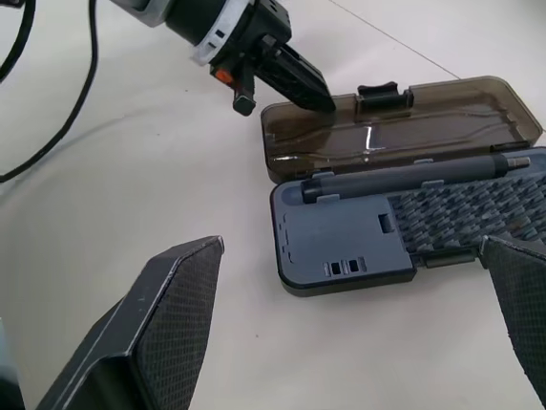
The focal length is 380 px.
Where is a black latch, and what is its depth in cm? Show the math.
Position in the image: (383, 97)
Opposite edges: (358, 98), (412, 94)
Size in the image = √((412 − 358)² + (98 − 94)²) = 54 px
Real size ≈ 4.5 cm
Distance from the camera = focal length × real size ÷ size in the image = 380 × 4.5 ÷ 54 = 31.7 cm
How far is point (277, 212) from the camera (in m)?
0.249
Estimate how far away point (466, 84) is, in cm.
31.7
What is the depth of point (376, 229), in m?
0.241
